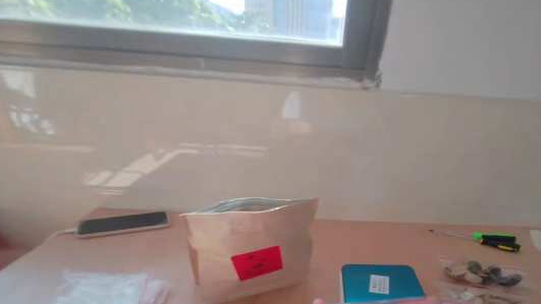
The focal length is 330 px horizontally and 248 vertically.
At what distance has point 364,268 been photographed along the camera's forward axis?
1.613 feet

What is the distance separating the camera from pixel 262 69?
2.203ft

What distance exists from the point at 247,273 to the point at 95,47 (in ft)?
1.921

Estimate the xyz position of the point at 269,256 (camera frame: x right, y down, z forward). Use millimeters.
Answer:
(-4, 188, 422)

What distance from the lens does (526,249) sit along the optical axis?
1.814 ft

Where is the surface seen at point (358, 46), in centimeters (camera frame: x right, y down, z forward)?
(15.7, -22.9, 62.4)

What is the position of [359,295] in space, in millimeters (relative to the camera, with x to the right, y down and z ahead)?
(131, 285, 425)

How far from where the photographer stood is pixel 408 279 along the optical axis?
1.489 feet

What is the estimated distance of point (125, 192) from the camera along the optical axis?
0.942 metres

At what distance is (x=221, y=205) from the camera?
1.350 feet

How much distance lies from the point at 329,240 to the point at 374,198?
7.48 inches

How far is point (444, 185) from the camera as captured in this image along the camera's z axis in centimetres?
72.8

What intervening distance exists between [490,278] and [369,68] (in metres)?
0.538

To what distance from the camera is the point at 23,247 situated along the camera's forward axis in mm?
872

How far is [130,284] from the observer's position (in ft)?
1.649
